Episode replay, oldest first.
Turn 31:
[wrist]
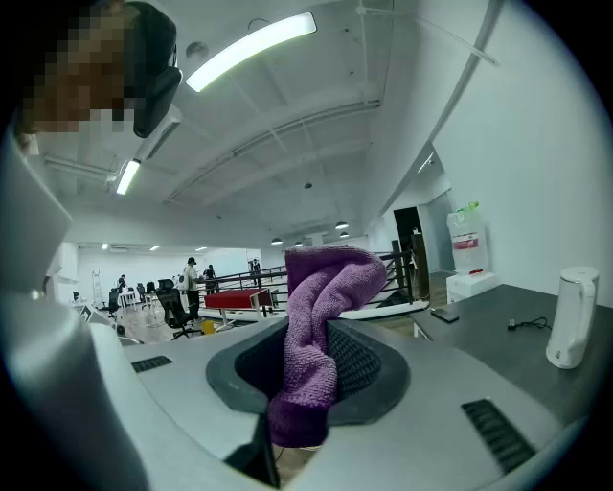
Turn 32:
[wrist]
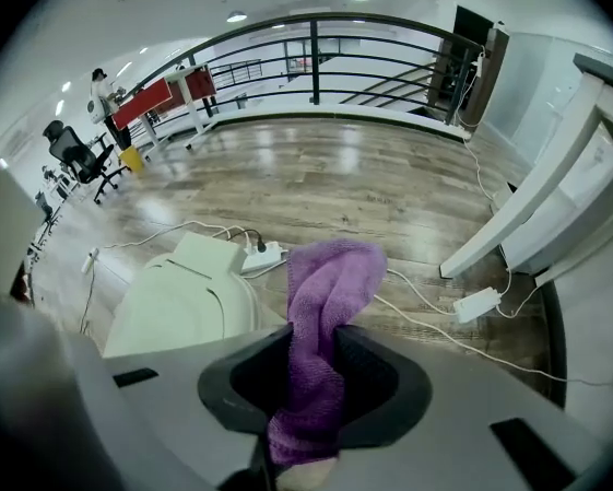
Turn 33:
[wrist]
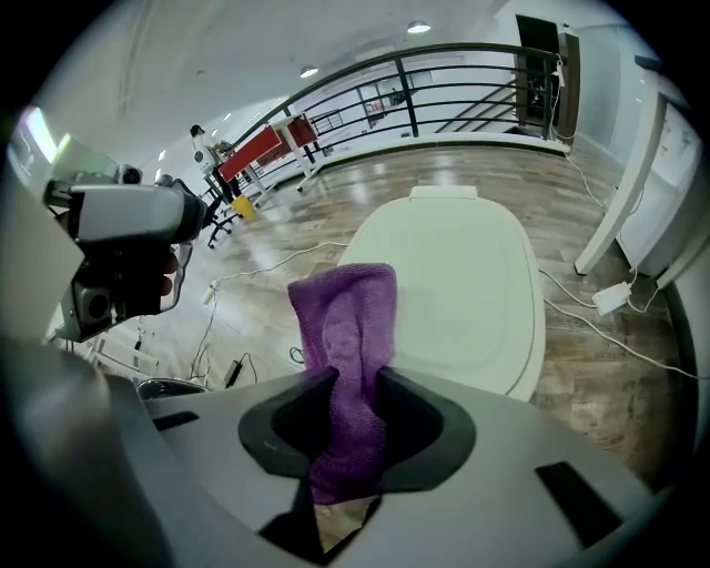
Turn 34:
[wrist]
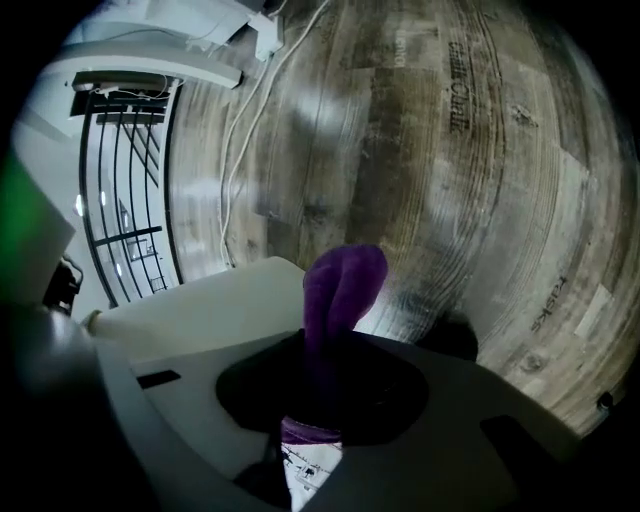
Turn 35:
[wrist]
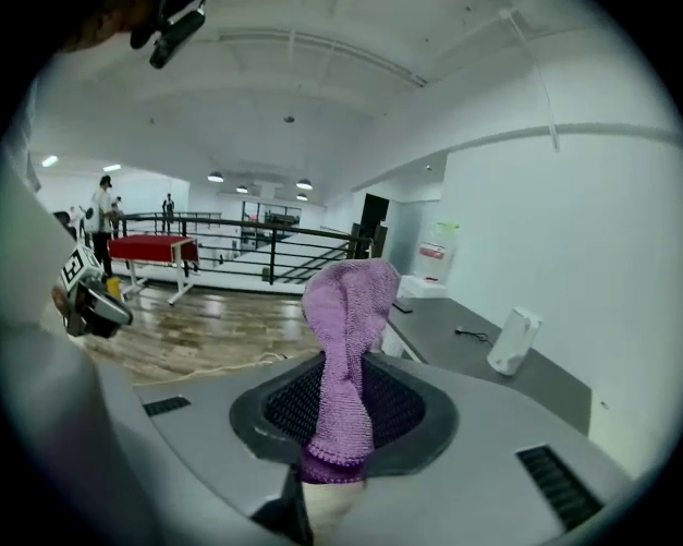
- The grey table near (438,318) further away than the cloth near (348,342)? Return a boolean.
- true
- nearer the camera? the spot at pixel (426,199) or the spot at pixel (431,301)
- the spot at pixel (431,301)
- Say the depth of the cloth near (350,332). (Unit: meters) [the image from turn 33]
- 0.11 metres
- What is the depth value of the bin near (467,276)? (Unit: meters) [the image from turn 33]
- 0.13 metres
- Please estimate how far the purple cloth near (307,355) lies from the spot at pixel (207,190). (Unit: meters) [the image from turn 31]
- 4.42 metres
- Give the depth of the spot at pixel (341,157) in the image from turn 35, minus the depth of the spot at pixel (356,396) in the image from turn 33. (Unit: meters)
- 4.05 metres
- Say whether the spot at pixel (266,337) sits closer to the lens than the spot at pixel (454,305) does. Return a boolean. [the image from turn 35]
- false
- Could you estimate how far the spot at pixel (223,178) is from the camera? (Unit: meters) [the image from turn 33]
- 1.67 metres
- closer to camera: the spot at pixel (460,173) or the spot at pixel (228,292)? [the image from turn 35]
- the spot at pixel (460,173)
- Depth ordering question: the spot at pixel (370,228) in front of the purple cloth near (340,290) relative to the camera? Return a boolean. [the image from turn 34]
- false
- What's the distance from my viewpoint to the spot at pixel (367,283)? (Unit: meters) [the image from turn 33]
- 0.13 metres
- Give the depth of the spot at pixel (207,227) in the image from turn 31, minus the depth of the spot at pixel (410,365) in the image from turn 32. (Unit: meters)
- 3.91 metres
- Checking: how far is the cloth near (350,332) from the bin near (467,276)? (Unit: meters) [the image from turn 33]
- 0.11 metres
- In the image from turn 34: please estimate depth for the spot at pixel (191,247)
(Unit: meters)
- 0.83 metres
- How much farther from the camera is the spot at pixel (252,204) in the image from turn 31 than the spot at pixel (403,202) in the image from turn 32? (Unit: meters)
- 3.69 metres
